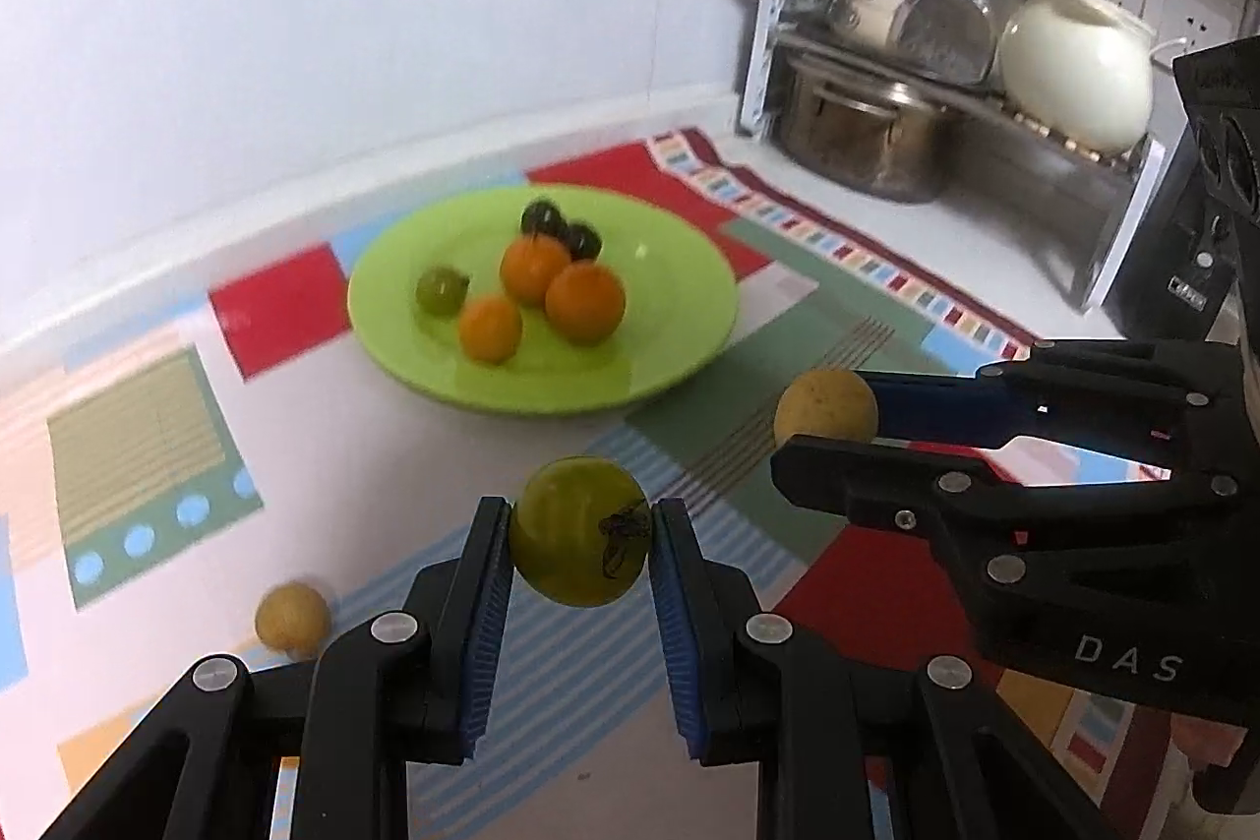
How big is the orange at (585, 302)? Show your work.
Actual span: about 4.1 cm
Edges: (560, 335), (611, 270)
Apparent span = sqrt((611 - 560)^2 + (335 - 270)^2) = 83 px
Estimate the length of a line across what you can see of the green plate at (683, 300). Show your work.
Actual span: about 20.9 cm
Edges: (348, 300), (737, 300)
Apparent span = 737 - 348 = 389 px
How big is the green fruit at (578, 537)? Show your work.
Actual span: about 2.8 cm
Edges: (549, 597), (615, 464)
Apparent span = sqrt((615 - 549)^2 + (597 - 464)^2) = 148 px
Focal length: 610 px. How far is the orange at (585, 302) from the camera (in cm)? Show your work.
Depth = focal length * actual span / apparent span = 610 * 4.1 / 83 = 30.1 cm
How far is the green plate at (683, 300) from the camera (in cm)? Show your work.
Depth = focal length * actual span / apparent span = 610 * 20.9 / 389 = 32.8 cm
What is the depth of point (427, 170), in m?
0.38
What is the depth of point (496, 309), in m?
0.28
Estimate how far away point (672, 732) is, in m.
0.17
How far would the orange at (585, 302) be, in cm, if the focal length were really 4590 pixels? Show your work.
Depth = focal length * actual span / apparent span = 4590 * 4.1 / 83 = 226.7 cm
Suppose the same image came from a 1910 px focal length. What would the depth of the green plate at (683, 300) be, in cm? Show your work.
Depth = focal length * actual span / apparent span = 1910 * 20.9 / 389 = 102.6 cm
